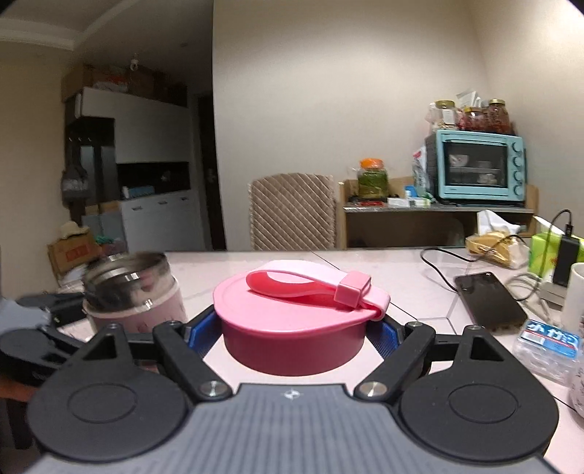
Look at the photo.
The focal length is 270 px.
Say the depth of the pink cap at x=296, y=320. 10.9 centimeters, roughly.
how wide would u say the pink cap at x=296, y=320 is roughly 7.2 centimeters
